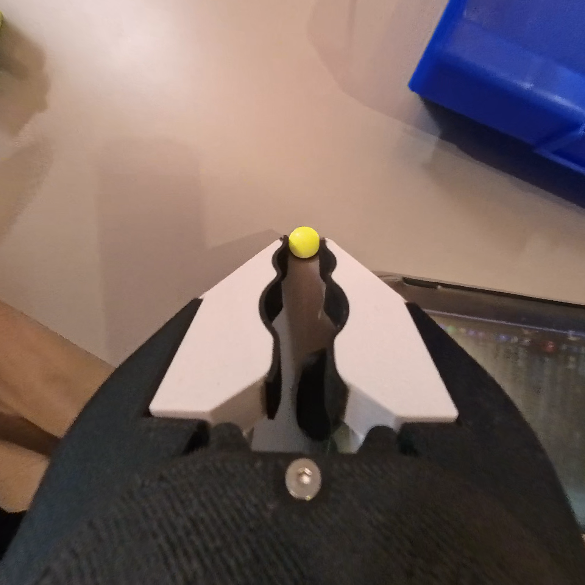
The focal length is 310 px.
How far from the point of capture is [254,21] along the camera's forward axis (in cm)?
14.3

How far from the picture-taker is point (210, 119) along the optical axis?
0.489ft

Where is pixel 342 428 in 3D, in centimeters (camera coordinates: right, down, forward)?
(2.2, 5.9, 13.8)

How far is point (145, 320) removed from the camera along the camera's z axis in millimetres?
160

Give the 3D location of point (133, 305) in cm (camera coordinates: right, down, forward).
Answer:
(-8.0, 0.5, 16.0)

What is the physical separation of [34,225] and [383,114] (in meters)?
0.185

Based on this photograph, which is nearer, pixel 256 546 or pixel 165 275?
pixel 256 546

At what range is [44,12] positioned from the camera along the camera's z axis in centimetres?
14.4

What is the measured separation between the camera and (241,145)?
15.0cm

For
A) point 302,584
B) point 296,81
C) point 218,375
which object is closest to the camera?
point 302,584

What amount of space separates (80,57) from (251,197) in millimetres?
108

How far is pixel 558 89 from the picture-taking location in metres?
0.096

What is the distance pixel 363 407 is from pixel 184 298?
0.380 ft

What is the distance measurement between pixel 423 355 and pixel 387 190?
10.3 cm

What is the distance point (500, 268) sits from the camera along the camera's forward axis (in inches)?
6.09

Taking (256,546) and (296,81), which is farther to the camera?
(296,81)

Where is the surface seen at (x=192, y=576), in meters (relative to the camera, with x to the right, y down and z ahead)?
(-0.013, 0.037, 0.044)

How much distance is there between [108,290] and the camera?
159 millimetres

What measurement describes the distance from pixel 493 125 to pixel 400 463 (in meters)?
0.138

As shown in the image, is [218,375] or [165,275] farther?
[165,275]

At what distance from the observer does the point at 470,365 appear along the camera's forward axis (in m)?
0.074

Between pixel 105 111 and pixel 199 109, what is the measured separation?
1.84 inches

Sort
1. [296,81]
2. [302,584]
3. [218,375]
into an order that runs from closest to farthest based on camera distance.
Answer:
[302,584] < [218,375] < [296,81]
